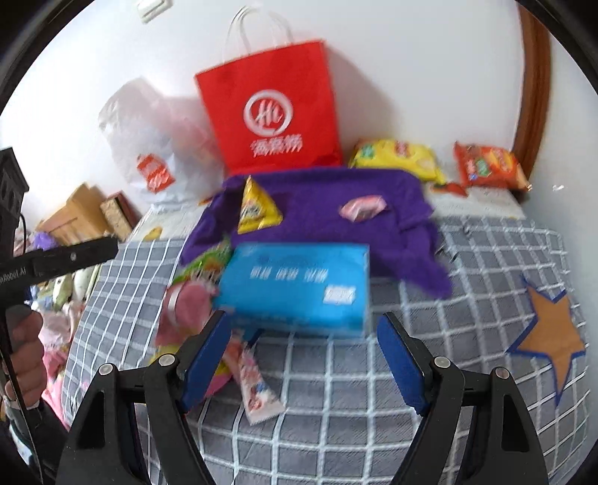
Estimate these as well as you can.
(1) Is the surface at (182, 289) more distant from the camera than 260mm?
Solution: Nope
(2) Camera-to-blue box at pixel (299, 287) range? Answer in millimeters.
Solution: Looks like 213mm.
(3) How far away from the viewer does the grey checked cover at pixel (336, 373) sit? Answer in millimeters.
Solution: That's 206mm.
(4) Looking at this photo, what's the depth of the purple cloth at pixel (321, 209)? Answer in millimeters.
Solution: Depth: 370mm.
(5) The surface at (193, 108): how much farther than the surface at (340, 281)? Answer in millimeters.
Solution: 199mm, approximately.
(6) Work out how far the surface at (341, 167) is from the camera's viewpoint. Answer in millimeters.
Solution: Somewhere near 394mm.
(7) I'd like to know the distance between the grey checked cover at pixel (336, 373) and the surface at (341, 167). Answer in millimeters.
Solution: That's roughly 335mm.
